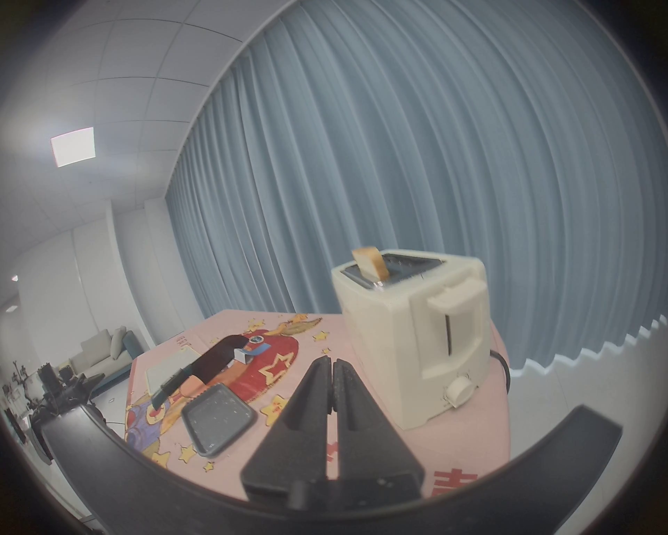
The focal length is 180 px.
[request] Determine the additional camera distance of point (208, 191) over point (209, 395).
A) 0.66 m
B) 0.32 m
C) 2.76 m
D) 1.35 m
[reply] D) 1.35 m
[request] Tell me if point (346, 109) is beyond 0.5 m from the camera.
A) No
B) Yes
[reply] B) Yes
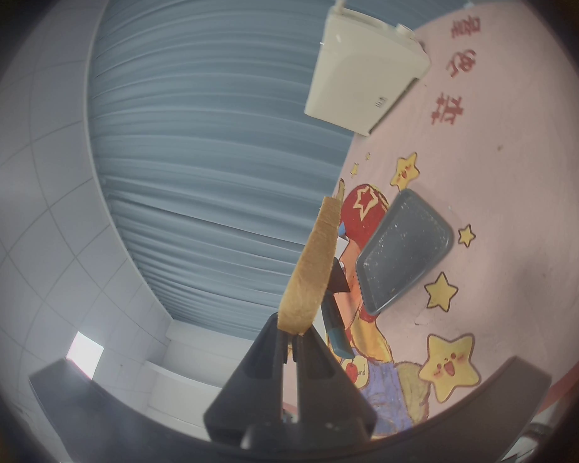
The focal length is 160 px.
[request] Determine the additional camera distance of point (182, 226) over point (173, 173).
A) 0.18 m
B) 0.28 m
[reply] B) 0.28 m
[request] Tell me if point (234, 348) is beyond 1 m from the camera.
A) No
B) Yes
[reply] B) Yes
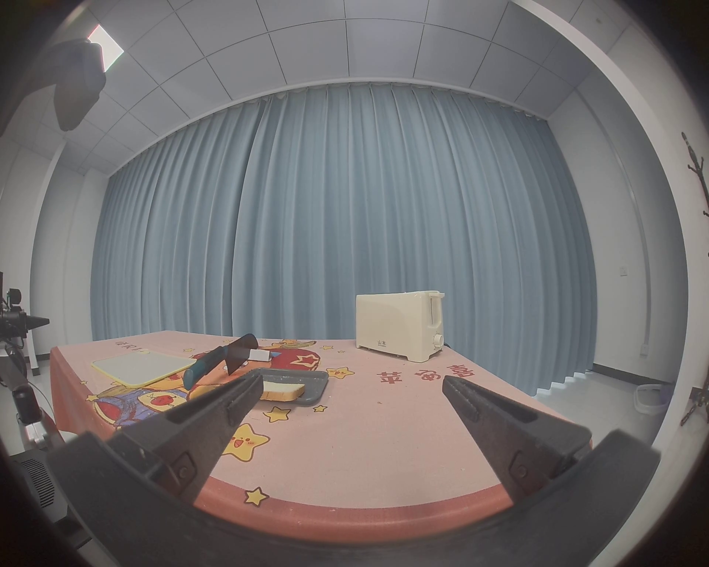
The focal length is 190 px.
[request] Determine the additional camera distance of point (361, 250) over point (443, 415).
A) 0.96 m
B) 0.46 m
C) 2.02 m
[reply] A) 0.96 m
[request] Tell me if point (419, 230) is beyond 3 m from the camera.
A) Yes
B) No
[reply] B) No
